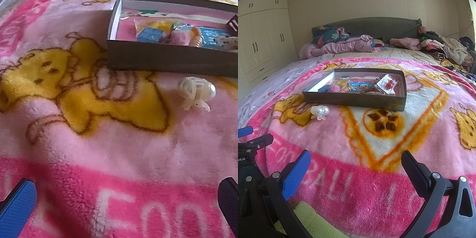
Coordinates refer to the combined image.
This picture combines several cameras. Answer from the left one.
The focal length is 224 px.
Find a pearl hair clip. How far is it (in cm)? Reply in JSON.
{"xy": [195, 93], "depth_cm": 21.2}
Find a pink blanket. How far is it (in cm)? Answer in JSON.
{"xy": [126, 164], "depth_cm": 18.9}
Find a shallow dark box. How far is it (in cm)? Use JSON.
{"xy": [202, 67], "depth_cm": 26.3}
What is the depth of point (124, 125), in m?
0.21
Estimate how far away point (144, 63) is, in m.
0.27
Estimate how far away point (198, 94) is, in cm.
21.2
